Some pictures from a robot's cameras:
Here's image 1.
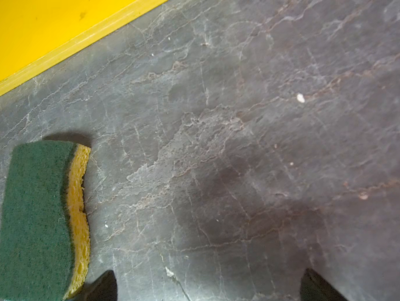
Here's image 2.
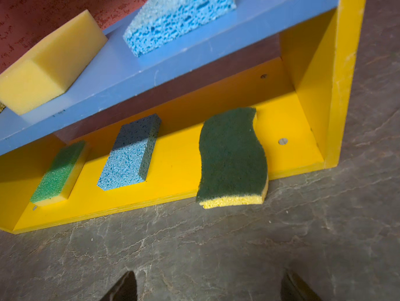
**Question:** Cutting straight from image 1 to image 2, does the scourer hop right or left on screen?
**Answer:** Right.

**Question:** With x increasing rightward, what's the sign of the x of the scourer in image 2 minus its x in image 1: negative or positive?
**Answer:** Positive.

